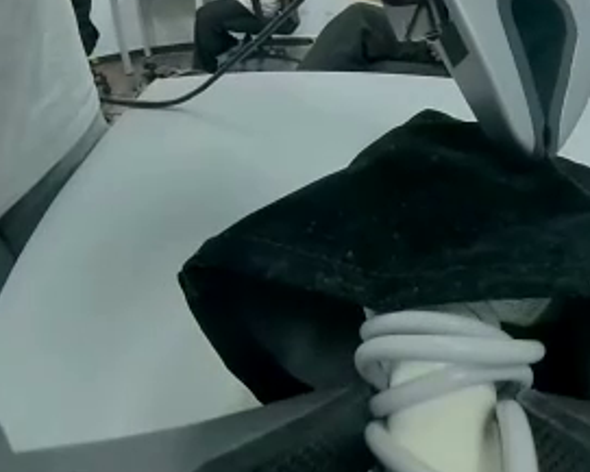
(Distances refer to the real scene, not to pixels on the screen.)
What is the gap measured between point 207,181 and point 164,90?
0.934ft

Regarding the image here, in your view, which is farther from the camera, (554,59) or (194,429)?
(554,59)

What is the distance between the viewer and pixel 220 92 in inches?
18.90

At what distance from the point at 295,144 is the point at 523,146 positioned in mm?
262

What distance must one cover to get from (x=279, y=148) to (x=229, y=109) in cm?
12.9

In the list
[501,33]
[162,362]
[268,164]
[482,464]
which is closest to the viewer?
[482,464]

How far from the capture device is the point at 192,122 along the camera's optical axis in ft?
1.38

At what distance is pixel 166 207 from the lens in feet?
1.00

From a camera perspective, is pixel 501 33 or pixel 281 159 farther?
pixel 281 159

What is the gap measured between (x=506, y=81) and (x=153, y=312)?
9.59 inches

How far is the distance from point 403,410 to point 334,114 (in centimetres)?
37.2

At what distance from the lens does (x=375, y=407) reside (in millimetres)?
89

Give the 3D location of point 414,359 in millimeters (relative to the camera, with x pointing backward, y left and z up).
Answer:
(-90, -33, -38)

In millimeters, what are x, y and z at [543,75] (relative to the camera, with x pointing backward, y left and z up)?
(-118, -112, 82)

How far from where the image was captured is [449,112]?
1.265 ft

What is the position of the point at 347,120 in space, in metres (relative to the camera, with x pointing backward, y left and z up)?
(-0.383, -0.055, 0.136)

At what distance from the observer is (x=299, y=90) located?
1.513ft

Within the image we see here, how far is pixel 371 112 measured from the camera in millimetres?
395

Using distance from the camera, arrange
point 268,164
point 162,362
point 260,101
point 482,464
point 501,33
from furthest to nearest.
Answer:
point 260,101
point 268,164
point 162,362
point 501,33
point 482,464

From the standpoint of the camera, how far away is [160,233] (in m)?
0.28

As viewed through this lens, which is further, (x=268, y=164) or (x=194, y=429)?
(x=268, y=164)

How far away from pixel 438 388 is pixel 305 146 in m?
0.30

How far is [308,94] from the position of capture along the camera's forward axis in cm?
44.6
